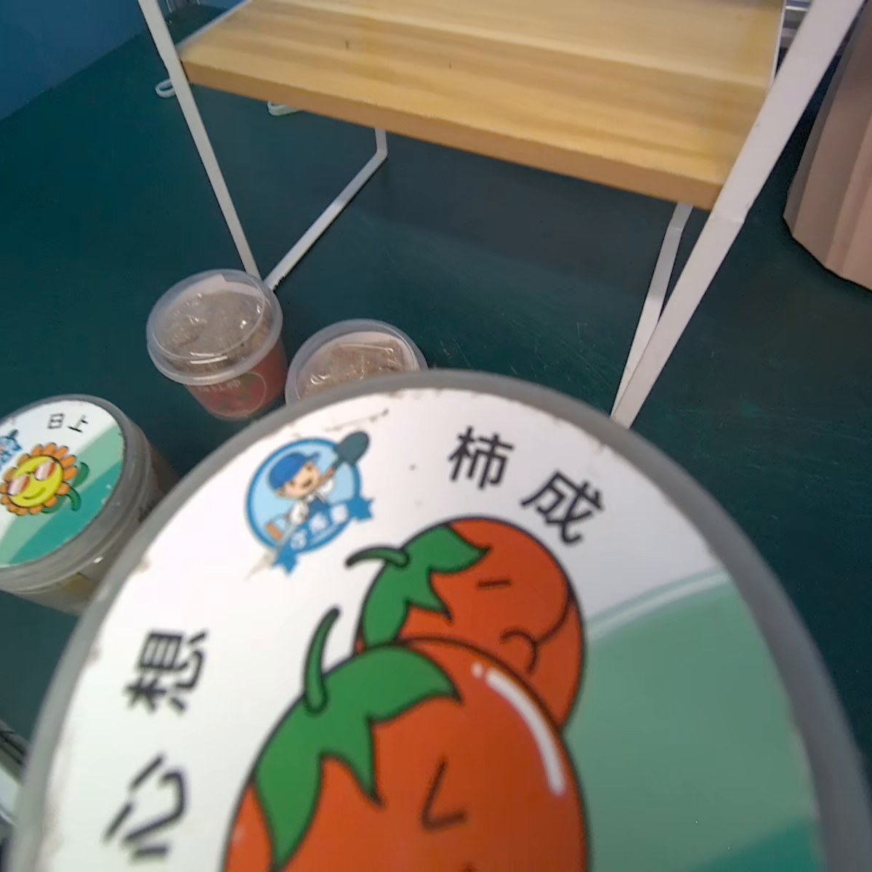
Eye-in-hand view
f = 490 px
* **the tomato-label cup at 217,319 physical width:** 0.08 metres
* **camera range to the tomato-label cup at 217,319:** 0.31 metres
